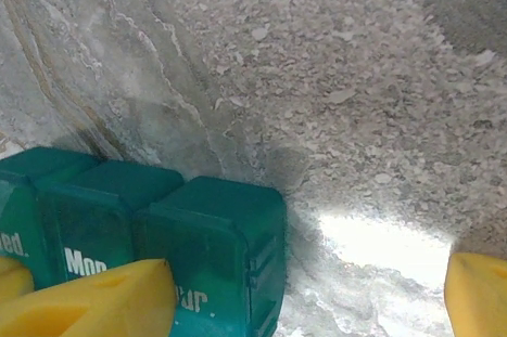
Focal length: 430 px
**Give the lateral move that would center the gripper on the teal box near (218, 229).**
Left by 1.9 cm.

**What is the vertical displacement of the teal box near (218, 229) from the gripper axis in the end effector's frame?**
Up by 1.3 cm.

